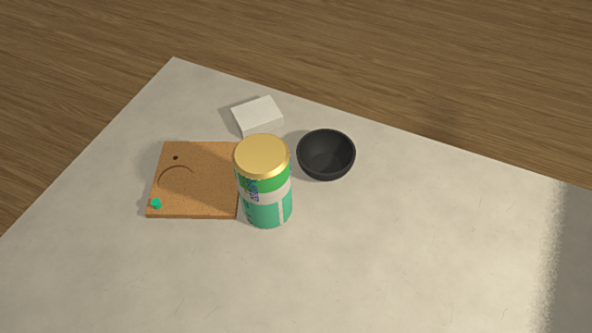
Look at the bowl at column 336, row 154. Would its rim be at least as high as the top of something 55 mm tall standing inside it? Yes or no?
No.
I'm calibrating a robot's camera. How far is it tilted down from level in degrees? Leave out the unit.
54
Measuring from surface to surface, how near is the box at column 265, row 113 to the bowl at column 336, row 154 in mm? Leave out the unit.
59
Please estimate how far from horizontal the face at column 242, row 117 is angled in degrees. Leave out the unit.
1
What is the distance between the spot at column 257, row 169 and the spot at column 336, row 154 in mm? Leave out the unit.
189
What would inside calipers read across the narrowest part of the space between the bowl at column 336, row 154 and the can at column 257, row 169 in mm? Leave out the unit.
31
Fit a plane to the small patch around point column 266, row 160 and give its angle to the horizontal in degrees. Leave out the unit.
0
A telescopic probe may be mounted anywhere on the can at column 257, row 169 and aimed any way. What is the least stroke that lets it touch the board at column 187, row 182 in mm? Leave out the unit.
8
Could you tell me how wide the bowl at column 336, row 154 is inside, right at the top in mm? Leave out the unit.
75
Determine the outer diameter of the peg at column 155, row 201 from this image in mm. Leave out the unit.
12
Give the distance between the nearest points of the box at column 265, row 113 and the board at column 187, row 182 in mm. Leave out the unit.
11
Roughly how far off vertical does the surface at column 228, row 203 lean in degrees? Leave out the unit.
90
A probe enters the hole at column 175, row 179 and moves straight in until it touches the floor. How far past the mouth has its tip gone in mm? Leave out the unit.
4
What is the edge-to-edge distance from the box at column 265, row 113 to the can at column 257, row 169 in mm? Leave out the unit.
93
